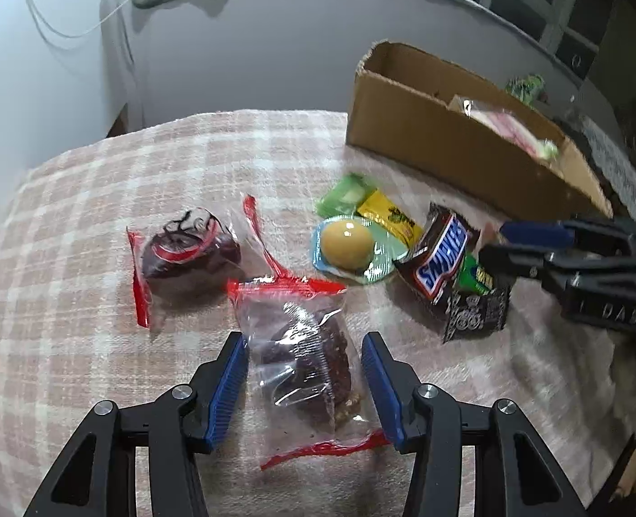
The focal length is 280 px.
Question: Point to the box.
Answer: (446, 138)

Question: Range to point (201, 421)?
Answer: 2.5 in

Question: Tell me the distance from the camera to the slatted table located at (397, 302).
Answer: slatted table not visible

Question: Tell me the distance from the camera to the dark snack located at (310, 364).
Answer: 4.2 in

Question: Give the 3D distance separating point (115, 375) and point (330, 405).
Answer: 4.0 in

